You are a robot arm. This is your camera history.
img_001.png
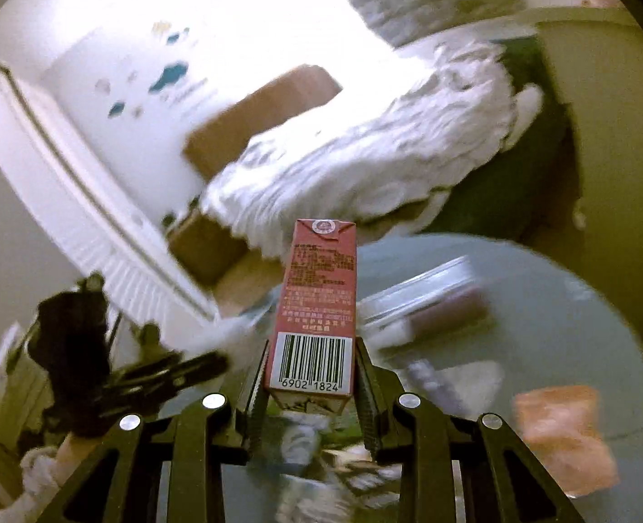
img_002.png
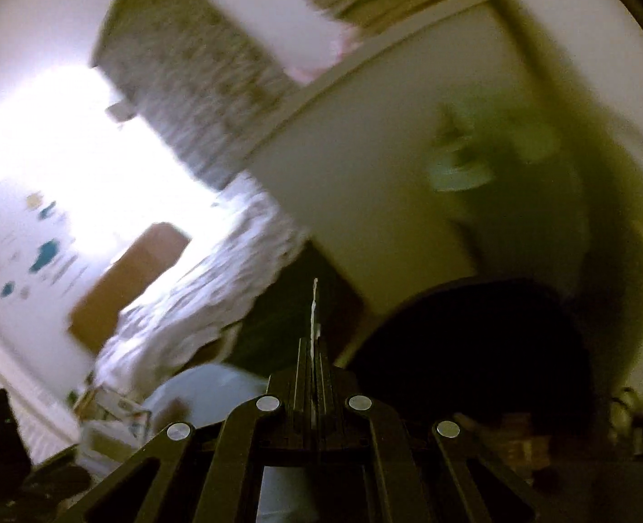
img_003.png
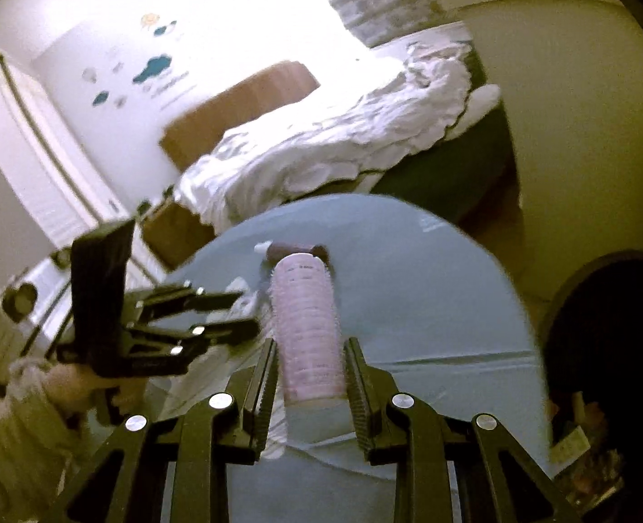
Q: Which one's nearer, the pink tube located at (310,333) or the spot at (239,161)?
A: The pink tube located at (310,333).
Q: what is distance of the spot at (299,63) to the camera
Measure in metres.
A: Approximately 2.31 m.
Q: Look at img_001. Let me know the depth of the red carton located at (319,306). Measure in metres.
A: Approximately 0.11 m.
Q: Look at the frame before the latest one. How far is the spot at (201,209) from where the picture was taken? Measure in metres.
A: Approximately 2.46 m.
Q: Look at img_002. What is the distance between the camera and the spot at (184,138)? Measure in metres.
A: Approximately 1.92 m.
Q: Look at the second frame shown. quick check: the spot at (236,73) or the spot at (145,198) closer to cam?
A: The spot at (236,73).
